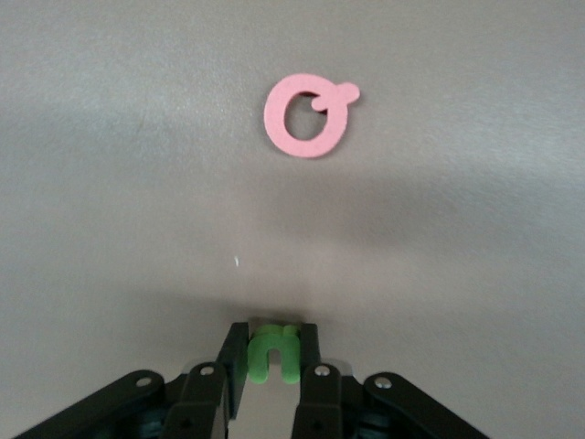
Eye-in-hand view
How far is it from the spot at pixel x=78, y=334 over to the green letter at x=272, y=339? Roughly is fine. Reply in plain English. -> Around 10 cm, point to point.
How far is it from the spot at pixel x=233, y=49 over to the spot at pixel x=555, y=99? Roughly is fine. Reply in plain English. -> Around 13 cm, point to point.
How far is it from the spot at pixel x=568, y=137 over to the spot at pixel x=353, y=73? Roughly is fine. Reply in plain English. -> Around 9 cm, point to point.
